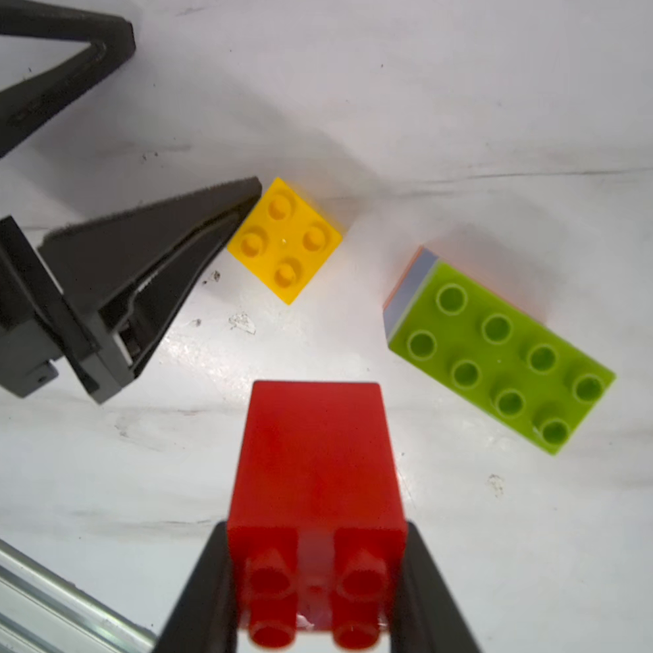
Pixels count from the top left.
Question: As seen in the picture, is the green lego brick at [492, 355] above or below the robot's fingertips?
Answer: Above.

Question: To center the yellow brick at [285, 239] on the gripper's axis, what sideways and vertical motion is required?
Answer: Left 0.4 in and up 1.4 in.

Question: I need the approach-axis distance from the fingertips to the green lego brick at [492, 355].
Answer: About 2.2 in.

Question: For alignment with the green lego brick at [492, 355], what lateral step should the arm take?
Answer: Right 2.2 in.

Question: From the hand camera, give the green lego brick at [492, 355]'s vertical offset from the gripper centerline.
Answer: Up 0.5 in.

